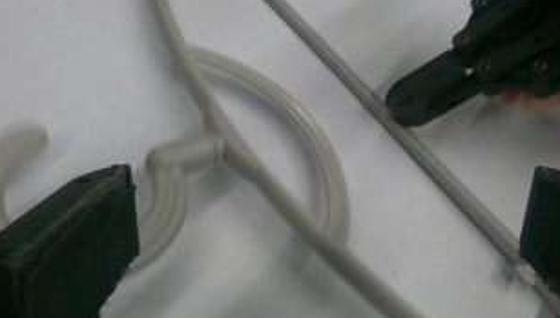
| the surface at (128, 26) distance from viewpoint | 215 mm |
| measured depth of the surface at (165, 37) | 216 mm |
| the surface at (128, 26) ↔ the surface at (165, 37) distance | 20 mm |
